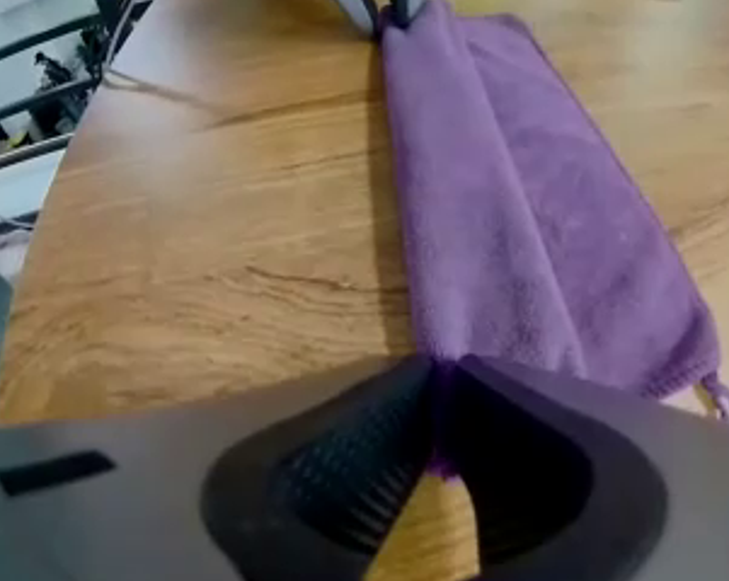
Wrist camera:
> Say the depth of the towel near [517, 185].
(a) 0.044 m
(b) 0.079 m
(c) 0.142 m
c
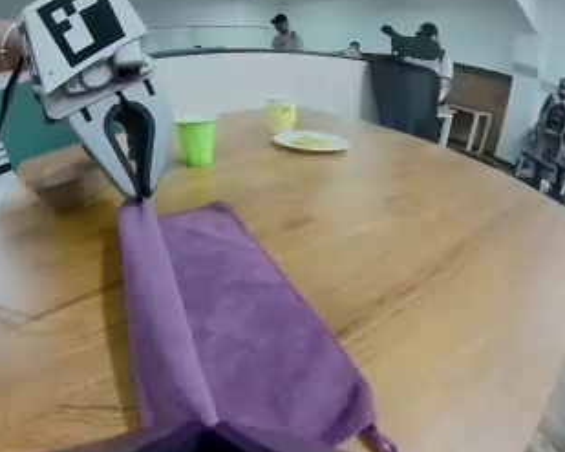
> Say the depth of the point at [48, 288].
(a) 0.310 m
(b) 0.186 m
b
